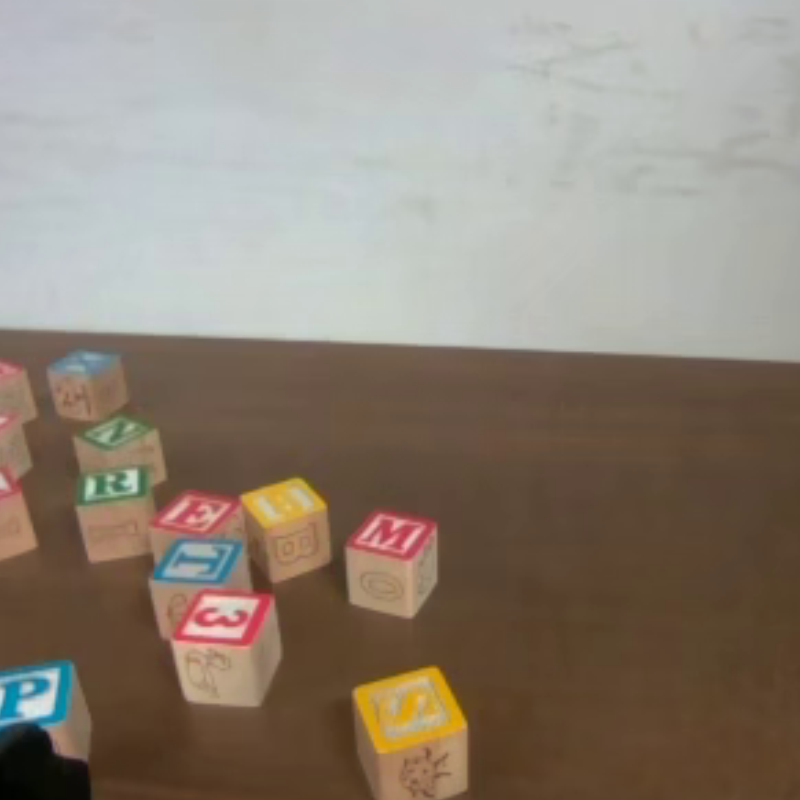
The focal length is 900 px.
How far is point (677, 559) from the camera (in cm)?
41.9
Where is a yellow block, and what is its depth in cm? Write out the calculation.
Pixel: (410, 713)
Edges: (367, 722), (451, 694)
Span in pixels = √((451 − 367)² + (722 − 694)²) = 89 px
Physical span ≈ 2.9 cm
Depth = focal length × physical span / span in pixels = 900 × 2.9 / 89 = 29.3 cm
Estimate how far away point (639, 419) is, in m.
0.545
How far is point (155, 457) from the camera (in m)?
0.456
